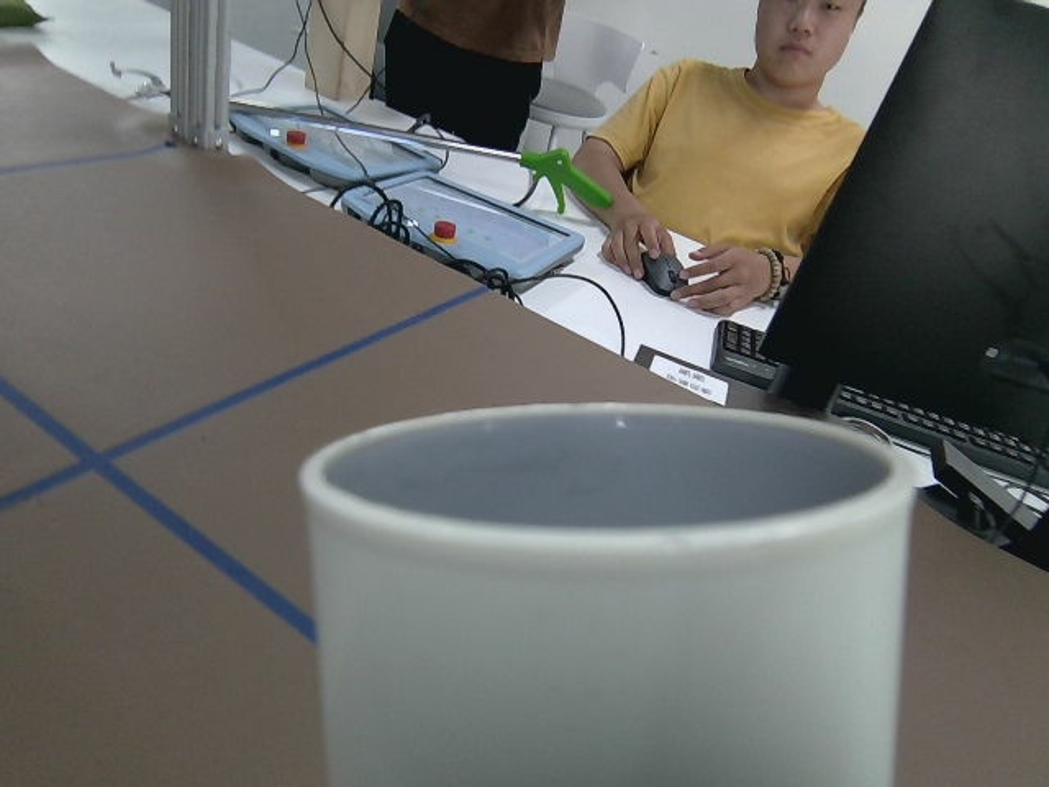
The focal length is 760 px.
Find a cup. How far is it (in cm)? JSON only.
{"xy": [569, 594], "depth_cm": 8.7}
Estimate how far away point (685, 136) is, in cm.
139.6
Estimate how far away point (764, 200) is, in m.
1.351
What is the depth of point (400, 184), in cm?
114.1
